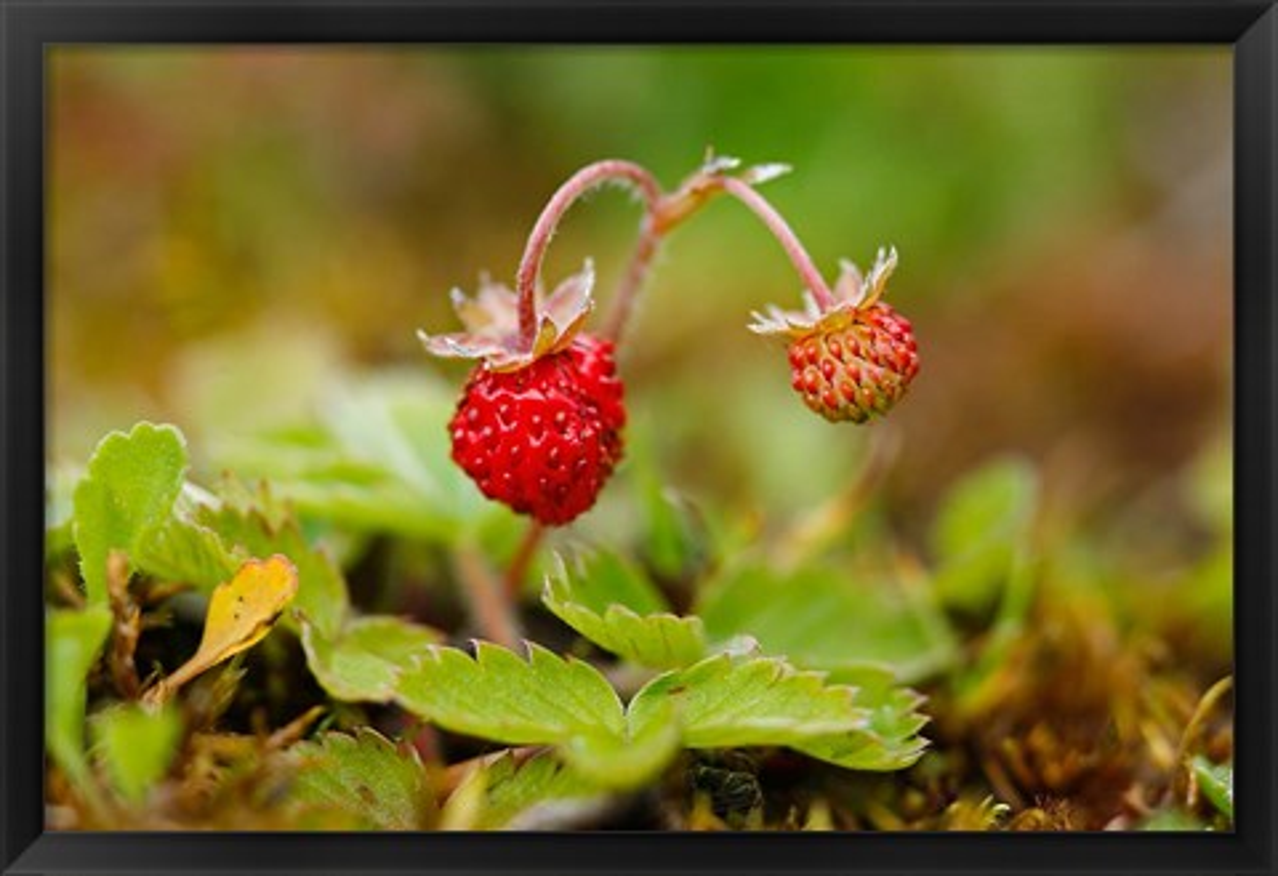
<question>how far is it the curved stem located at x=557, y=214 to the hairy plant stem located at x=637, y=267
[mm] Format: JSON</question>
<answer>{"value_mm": 17}</answer>
